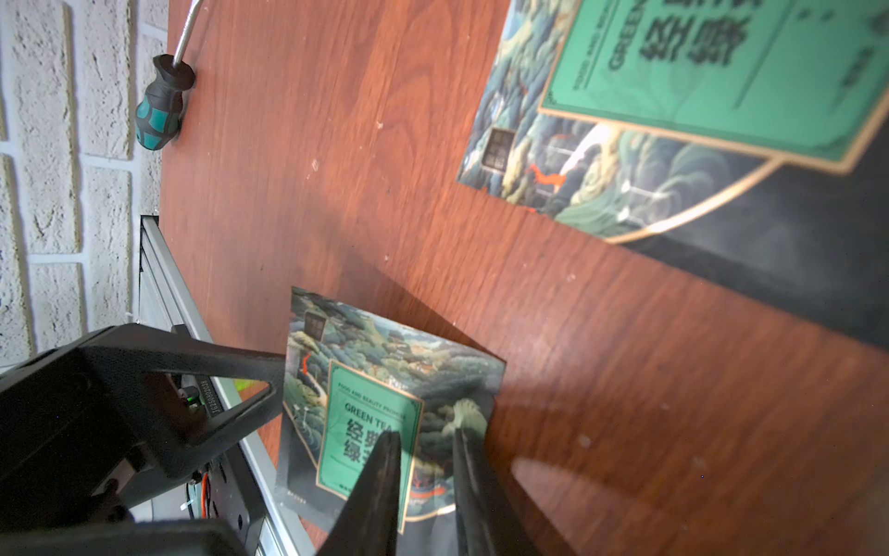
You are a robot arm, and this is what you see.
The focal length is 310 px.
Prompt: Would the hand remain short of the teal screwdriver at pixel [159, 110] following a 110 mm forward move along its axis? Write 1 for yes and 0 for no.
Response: 1

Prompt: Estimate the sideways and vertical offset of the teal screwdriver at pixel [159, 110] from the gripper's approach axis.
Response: left 9.0 in, up 3.3 in

